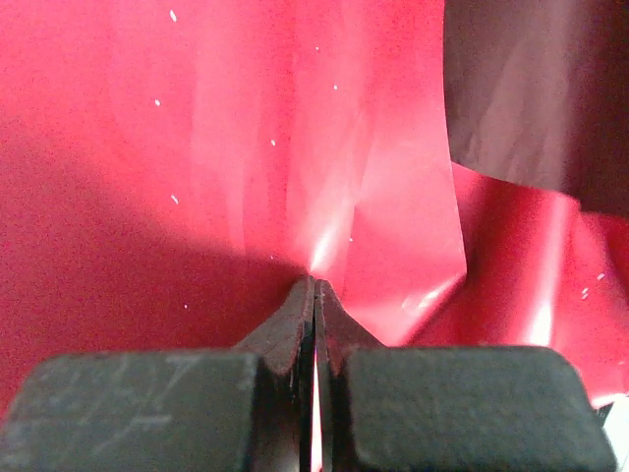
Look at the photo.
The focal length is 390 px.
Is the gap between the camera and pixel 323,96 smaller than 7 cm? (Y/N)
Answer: N
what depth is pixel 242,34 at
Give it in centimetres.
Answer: 11.1
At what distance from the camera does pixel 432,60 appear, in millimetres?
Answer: 143
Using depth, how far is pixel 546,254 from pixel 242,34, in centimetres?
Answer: 15.0
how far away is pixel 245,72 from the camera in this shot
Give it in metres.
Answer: 0.115
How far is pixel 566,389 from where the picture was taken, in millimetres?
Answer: 31
